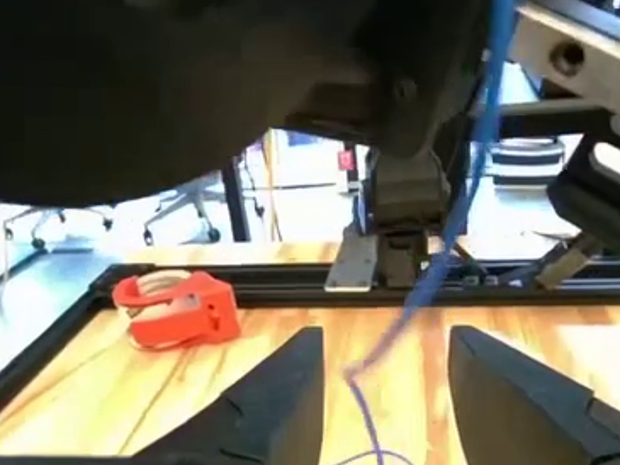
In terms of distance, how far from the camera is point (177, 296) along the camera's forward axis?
0.559m

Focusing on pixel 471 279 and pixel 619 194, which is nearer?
pixel 619 194

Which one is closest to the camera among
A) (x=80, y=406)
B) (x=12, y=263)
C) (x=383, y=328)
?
(x=80, y=406)

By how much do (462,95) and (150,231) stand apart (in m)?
3.195

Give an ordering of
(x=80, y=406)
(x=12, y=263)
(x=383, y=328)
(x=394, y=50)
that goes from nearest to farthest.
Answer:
(x=394, y=50) < (x=80, y=406) < (x=383, y=328) < (x=12, y=263)

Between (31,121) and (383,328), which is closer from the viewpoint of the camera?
(31,121)

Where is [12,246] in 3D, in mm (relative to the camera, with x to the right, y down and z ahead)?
(-1708, 87, 3201)

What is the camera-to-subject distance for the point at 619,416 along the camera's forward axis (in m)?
0.065

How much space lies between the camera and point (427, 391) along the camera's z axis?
0.459 metres

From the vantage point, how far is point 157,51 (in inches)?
3.15

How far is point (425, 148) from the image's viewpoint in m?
0.114

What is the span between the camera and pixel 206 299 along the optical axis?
0.551m

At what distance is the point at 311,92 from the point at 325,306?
1.675ft

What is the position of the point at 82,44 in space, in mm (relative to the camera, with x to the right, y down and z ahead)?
(-30, -24, 74)

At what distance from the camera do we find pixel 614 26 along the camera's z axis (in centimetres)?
10.0

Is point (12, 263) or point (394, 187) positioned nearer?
point (394, 187)

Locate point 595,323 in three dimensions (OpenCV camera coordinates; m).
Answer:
(0.276, 0.088, 0.517)

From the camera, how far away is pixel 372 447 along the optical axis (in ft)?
1.334

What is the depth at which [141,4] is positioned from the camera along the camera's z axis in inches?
3.03

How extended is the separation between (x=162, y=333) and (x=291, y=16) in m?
0.501

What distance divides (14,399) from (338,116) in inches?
20.82

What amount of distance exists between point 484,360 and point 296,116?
0.189ft

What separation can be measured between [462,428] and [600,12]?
80 mm
